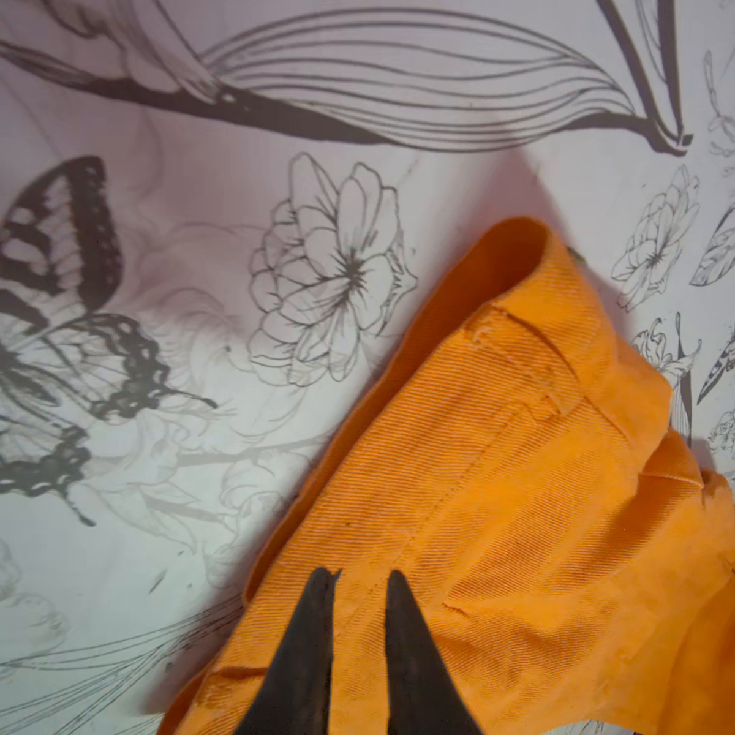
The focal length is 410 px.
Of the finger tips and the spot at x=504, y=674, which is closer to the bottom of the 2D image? The spot at x=504, y=674.
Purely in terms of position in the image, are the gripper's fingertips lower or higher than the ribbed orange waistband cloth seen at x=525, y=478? Lower.
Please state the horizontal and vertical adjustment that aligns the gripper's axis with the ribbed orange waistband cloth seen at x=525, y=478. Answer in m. Right by 0.068 metres, then down by 0.030 metres.
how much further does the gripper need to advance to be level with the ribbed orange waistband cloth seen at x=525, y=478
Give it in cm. ~7.0 centimetres.
